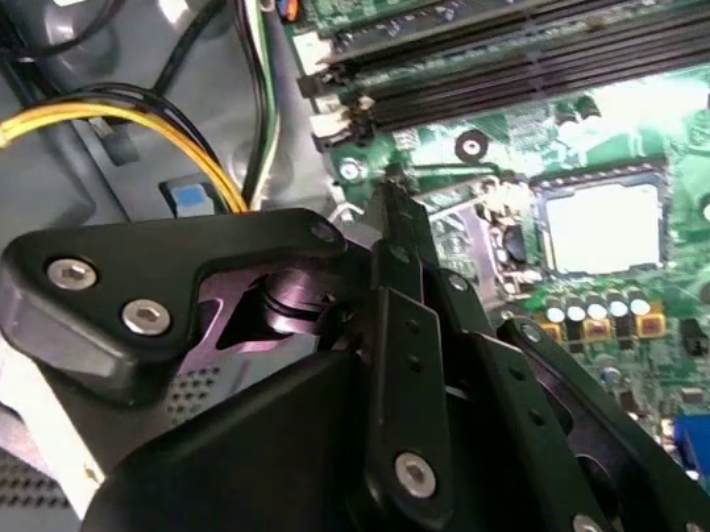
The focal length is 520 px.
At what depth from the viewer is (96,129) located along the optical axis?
210mm

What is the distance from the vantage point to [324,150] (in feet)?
0.562

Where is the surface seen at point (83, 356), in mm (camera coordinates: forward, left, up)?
(68, 35, -12)

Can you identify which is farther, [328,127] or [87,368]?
[328,127]

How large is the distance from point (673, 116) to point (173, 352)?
159 mm

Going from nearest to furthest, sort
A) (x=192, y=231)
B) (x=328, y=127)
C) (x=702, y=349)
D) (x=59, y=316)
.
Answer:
1. (x=59, y=316)
2. (x=192, y=231)
3. (x=328, y=127)
4. (x=702, y=349)

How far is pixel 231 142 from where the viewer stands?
0.206 meters

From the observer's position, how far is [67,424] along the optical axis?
2.62 inches

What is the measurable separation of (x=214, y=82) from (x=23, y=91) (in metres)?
0.076

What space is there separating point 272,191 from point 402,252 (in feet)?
0.328

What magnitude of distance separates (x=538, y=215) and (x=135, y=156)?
0.536ft

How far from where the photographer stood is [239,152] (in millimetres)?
207

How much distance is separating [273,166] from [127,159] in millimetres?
67

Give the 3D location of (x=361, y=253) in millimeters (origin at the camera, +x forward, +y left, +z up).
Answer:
(125, -2, 3)

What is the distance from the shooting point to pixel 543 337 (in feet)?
0.405

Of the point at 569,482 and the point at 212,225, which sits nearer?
the point at 569,482

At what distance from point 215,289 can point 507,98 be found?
111 millimetres

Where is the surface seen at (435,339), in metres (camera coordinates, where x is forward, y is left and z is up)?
(0.095, -0.015, -0.013)

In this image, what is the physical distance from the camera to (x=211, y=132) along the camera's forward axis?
205mm

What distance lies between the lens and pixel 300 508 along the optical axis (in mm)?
62

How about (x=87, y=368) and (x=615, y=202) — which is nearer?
(x=87, y=368)

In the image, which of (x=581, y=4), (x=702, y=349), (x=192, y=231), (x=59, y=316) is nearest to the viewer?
(x=59, y=316)

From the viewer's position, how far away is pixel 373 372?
0.262 feet
